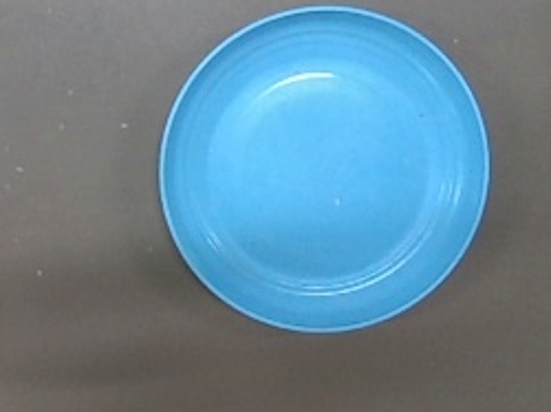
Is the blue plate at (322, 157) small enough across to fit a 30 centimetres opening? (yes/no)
Yes.
